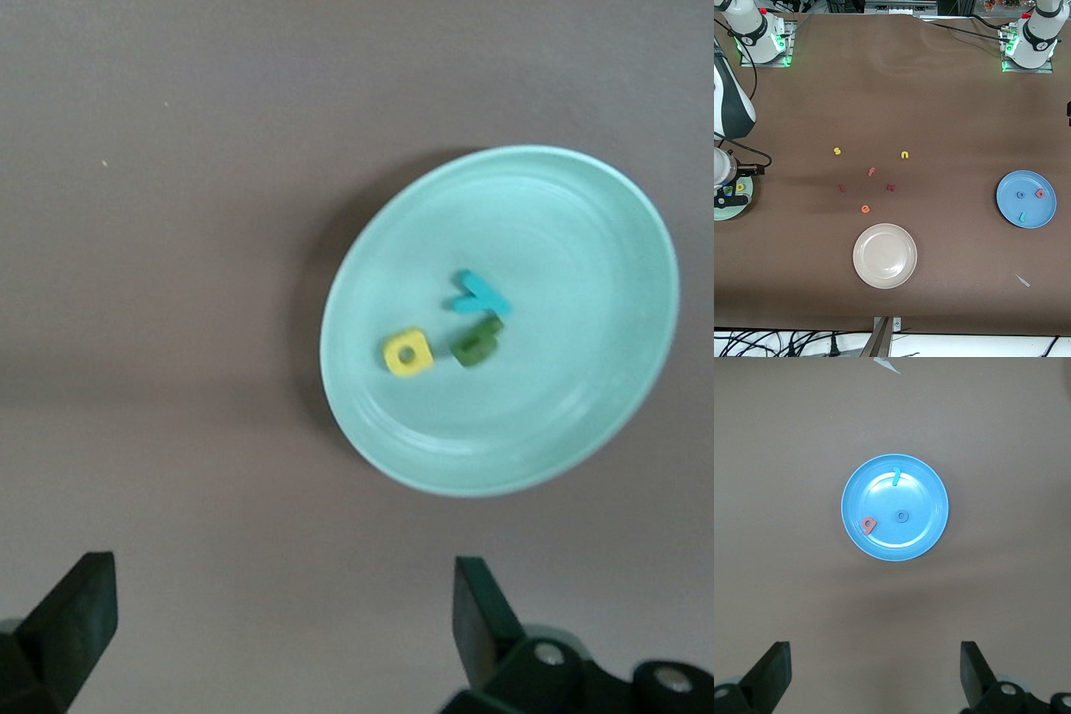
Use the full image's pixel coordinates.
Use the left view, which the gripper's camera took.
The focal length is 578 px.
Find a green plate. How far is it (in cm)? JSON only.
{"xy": [548, 447], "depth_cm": 35.3}
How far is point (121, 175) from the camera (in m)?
0.272
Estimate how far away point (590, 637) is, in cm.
45.5
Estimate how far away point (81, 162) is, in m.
0.267
